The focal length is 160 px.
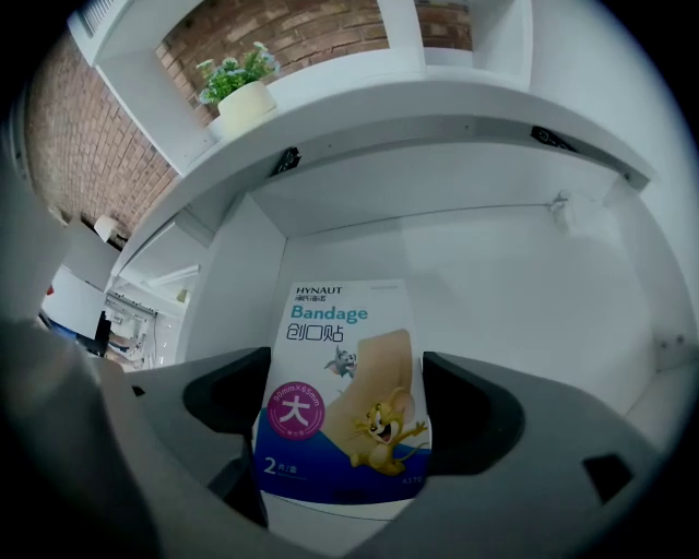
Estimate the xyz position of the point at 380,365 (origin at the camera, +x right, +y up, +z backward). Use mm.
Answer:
(21, -53, -87)

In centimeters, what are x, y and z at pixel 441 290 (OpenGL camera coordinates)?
(7.8, -1.3, -12.1)

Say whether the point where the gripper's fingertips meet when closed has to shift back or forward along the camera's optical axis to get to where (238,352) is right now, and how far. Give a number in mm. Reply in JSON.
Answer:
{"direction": "back", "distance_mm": 26}

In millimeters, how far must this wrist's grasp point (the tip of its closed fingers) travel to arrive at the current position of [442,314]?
85

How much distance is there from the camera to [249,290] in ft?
0.47

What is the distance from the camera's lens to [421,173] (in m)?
0.12

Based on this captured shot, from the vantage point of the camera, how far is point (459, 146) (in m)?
0.10

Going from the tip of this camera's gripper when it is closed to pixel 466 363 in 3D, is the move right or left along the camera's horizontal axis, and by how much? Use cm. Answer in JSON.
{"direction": "right", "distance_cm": 6.9}

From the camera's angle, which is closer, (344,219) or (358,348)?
(358,348)

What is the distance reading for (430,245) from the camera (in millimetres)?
141

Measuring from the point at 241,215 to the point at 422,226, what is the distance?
177mm

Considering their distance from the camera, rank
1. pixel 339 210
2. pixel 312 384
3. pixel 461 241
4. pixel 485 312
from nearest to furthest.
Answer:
1. pixel 312 384
2. pixel 485 312
3. pixel 461 241
4. pixel 339 210

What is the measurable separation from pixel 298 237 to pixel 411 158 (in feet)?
0.48

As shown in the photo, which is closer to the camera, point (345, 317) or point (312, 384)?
point (312, 384)

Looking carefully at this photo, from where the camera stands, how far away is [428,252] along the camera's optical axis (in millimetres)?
138

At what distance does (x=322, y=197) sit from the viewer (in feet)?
0.49

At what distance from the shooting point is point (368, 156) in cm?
11.6

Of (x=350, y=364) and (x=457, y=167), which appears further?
(x=457, y=167)

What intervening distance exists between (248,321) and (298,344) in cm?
7.1

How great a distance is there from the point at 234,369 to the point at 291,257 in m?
0.14

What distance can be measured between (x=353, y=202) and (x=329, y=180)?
32 mm

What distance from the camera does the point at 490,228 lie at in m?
0.13

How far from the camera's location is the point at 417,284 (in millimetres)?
129

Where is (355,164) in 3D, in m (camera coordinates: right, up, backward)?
(0.009, 0.092, -0.122)

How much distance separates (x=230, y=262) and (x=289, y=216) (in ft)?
0.26

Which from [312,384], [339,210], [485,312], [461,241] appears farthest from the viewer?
[339,210]

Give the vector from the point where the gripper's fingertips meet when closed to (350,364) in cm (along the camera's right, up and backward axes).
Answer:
(1.0, 0.1, 1.8)
